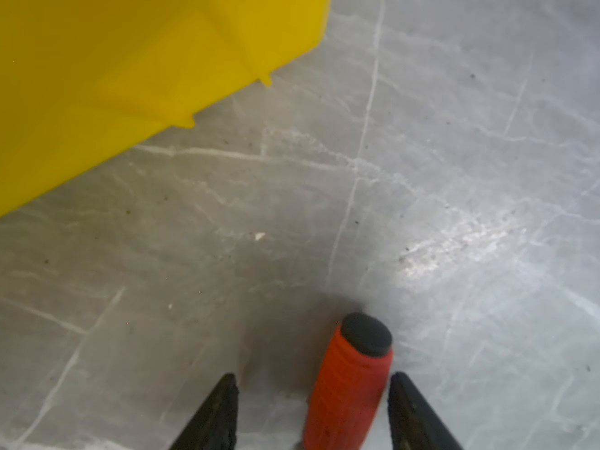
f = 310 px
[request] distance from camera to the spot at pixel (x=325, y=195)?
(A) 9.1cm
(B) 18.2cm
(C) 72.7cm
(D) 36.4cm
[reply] A
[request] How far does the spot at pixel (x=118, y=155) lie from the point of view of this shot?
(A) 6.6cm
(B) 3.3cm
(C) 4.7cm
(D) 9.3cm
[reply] D
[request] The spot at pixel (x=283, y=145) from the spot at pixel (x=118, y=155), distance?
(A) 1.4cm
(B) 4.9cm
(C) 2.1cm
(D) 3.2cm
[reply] B
